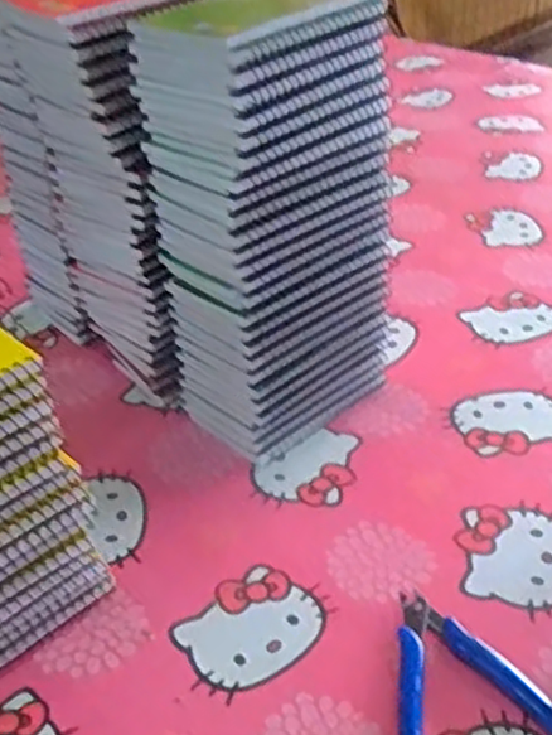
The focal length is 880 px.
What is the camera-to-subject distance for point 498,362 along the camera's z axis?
693mm

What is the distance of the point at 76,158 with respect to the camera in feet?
2.033

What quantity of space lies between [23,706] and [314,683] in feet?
0.515

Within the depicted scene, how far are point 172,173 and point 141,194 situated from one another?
0.050 m

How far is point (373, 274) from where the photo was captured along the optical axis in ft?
2.055

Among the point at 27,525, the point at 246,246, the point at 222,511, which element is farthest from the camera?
the point at 222,511

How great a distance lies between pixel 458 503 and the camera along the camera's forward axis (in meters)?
0.569

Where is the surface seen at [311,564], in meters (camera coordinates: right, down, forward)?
(0.023, 0.122, 0.542)

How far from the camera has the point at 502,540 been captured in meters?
0.541

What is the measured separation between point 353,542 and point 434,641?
9.4 cm

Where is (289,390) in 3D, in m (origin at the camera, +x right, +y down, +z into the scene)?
(0.010, 0.016, 0.613)

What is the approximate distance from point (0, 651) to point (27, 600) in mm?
32

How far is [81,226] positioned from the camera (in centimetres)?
66.4

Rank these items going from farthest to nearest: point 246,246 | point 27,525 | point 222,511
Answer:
point 222,511 → point 246,246 → point 27,525

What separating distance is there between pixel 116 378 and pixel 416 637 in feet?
1.137

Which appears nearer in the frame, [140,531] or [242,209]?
[242,209]

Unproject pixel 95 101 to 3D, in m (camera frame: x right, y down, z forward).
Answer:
(-0.109, -0.163, 0.562)

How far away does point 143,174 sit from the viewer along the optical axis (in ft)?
1.915

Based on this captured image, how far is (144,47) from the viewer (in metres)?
0.523

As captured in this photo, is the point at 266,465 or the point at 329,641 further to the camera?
the point at 266,465

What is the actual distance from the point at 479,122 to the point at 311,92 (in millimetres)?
653

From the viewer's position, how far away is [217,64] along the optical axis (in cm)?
47.2

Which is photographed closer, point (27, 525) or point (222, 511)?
point (27, 525)
